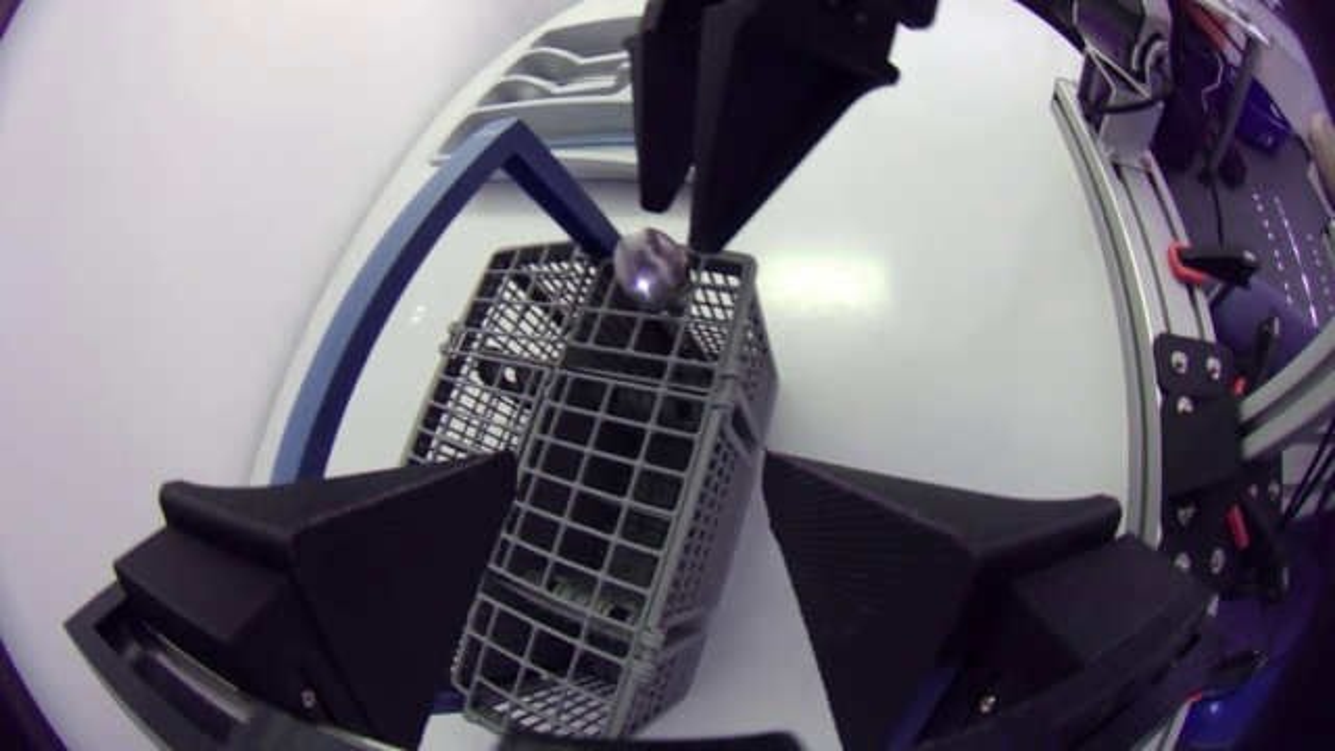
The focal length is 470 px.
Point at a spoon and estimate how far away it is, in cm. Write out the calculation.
Location: (649, 265)
Opposite edges: (649, 228), (655, 309)
Size in the image = sqrt((655 - 649)^2 + (309 - 228)^2) = 81 px
Actual size: about 3.2 cm
Distance from the camera = focal length * actual size / size in the image = 470 * 3.2 / 81 = 18.6 cm
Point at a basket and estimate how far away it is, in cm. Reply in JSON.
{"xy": [605, 480], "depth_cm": 18.0}
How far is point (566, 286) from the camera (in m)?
0.223
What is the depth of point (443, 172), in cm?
13.5
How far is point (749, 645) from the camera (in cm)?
22.0
